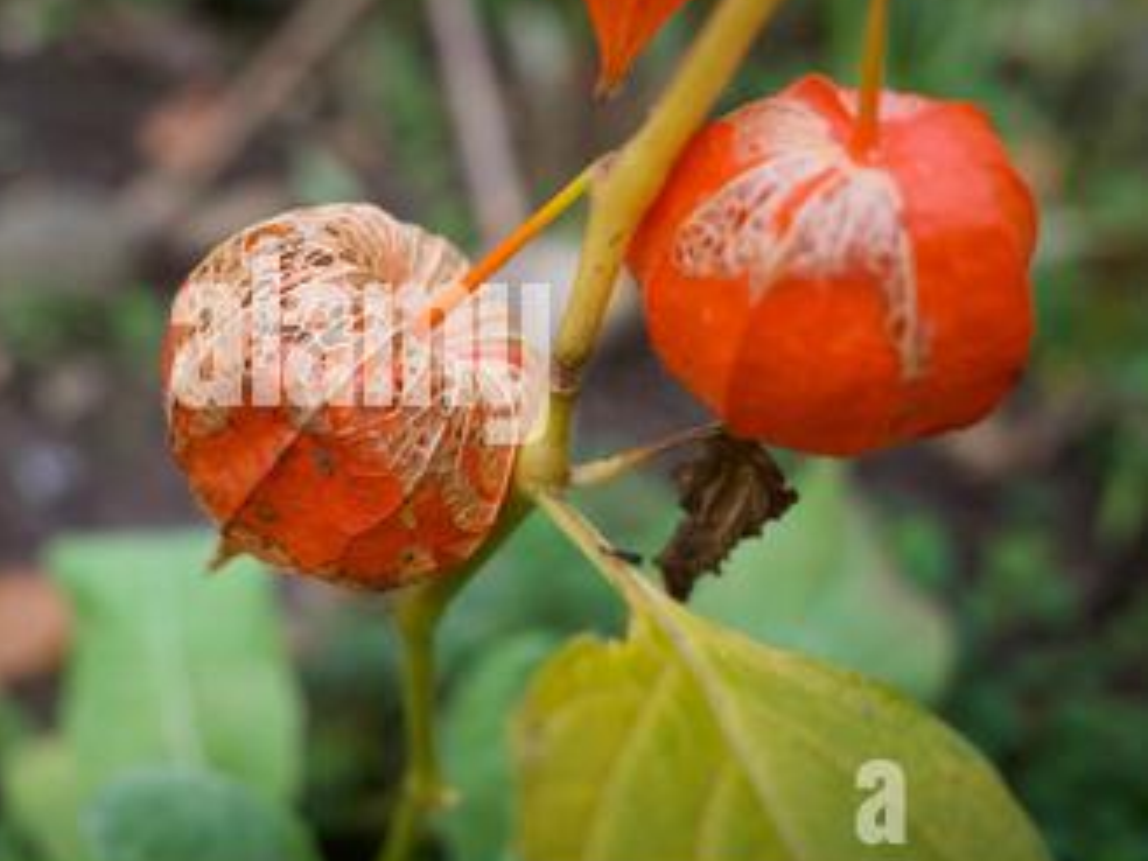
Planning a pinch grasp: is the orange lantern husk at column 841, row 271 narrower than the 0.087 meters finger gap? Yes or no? yes
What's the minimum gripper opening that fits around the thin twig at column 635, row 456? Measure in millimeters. 2
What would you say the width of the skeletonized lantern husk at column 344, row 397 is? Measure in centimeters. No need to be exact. 4
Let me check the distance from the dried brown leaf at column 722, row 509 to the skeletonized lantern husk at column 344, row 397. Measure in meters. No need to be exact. 0.05
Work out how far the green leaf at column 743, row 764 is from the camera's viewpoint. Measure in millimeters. 273
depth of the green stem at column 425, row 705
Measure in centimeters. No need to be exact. 33
